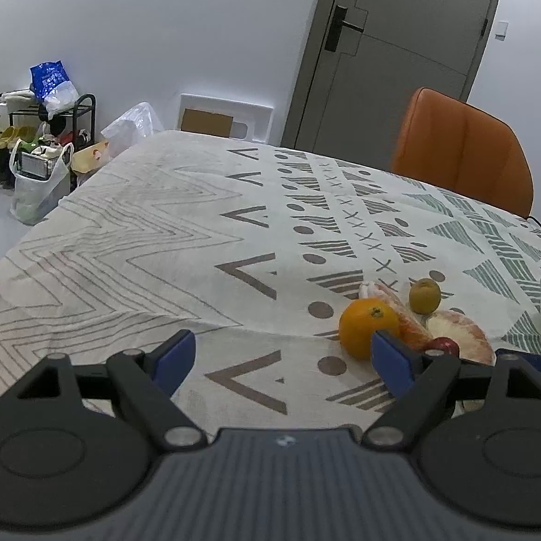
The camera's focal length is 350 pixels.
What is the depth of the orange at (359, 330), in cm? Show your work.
Physical size ≈ 3.8 cm
Endpoints: (341, 344), (391, 307)
Size in pixels = √((391 - 341)² + (344 - 307)²) = 62 px
Depth = focal length · physical size / size in pixels = 350 · 3.8 / 62 = 21.5 cm
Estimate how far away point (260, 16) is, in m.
1.322
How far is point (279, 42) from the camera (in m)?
1.404
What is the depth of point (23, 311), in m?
0.165
